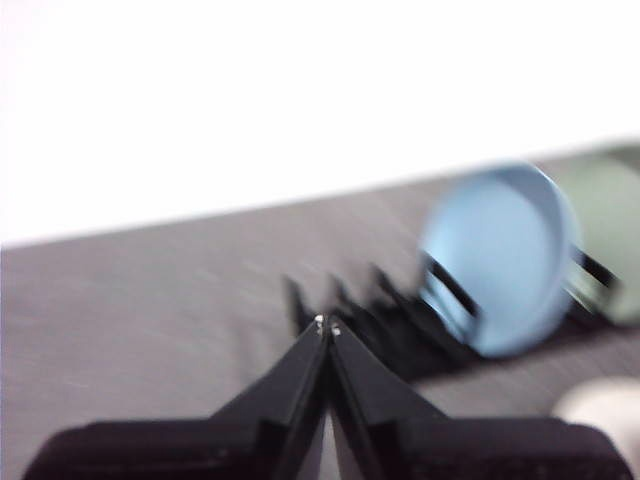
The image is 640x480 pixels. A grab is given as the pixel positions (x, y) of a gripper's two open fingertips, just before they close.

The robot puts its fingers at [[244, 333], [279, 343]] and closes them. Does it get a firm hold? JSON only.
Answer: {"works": false, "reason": "misses"}

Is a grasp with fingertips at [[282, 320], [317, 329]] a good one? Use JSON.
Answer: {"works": true}

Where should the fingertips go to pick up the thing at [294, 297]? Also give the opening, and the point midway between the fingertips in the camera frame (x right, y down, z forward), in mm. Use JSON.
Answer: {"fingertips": [[281, 325], [311, 315]], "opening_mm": 35, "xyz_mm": [-34, 88, 498]}

